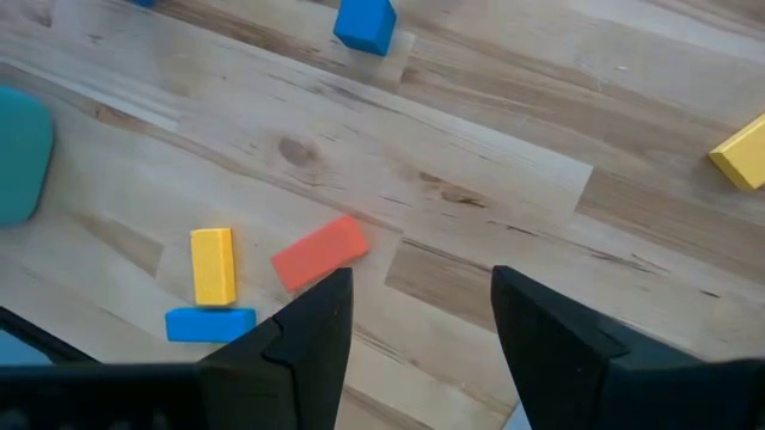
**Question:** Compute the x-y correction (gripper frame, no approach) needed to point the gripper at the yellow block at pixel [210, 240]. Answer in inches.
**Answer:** Left: 5.9 inches, then down: 2.7 inches.

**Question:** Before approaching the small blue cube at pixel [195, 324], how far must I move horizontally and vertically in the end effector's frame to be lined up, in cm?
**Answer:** Left: 16.8 centimeters, then down: 13.5 centimeters.

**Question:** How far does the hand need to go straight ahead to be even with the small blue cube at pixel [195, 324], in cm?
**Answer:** About 16.5 centimeters.

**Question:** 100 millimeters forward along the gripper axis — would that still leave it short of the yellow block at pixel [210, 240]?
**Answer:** Yes.

